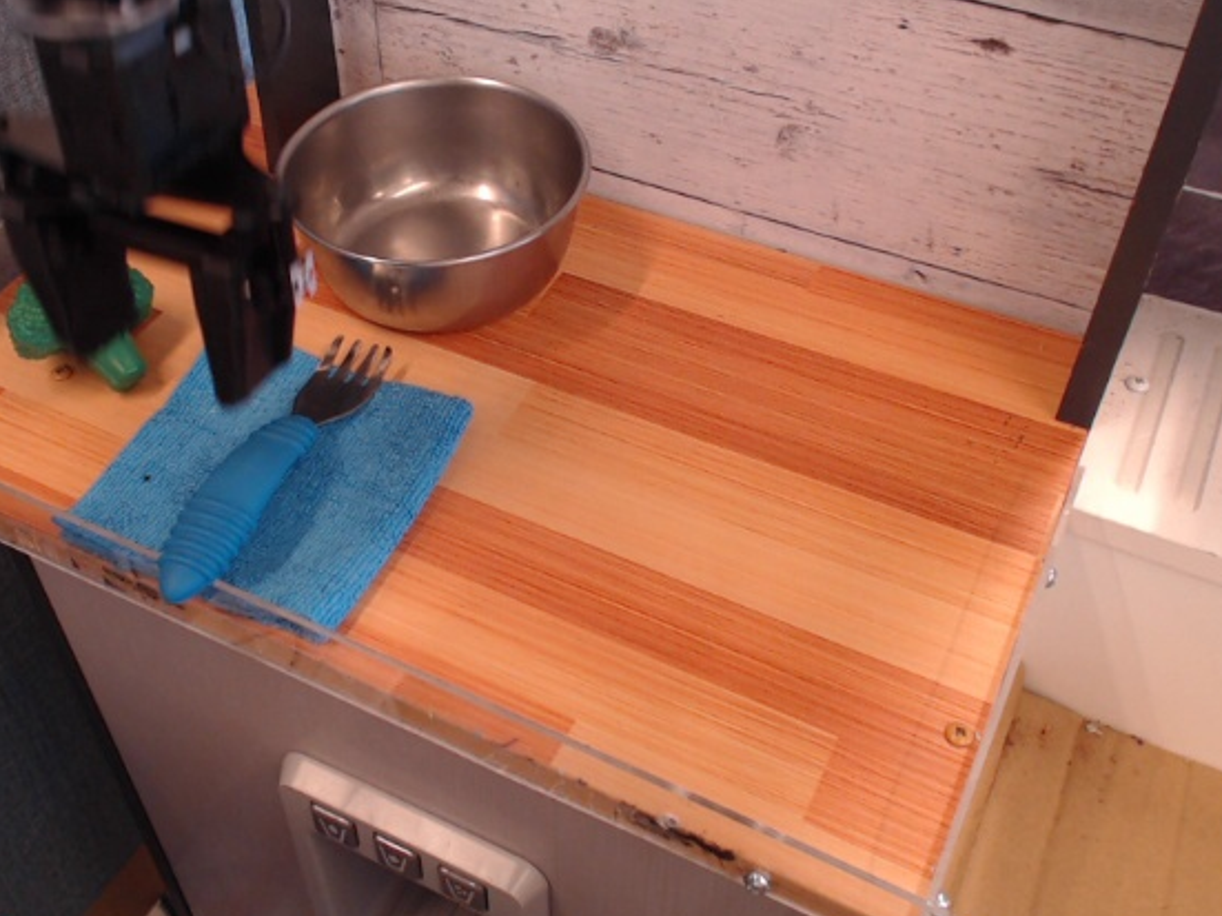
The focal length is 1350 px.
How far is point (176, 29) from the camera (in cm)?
33.2
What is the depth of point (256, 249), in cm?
34.4
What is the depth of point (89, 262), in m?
0.39
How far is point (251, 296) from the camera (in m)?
0.35
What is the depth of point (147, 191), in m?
0.34
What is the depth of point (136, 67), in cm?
32.3
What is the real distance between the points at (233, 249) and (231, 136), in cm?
3.6
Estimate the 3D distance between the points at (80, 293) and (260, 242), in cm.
7.5
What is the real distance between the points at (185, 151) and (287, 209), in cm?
3.8
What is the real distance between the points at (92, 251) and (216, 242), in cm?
6.3
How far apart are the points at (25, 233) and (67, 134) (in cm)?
4.1
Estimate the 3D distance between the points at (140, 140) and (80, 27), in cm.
3.3
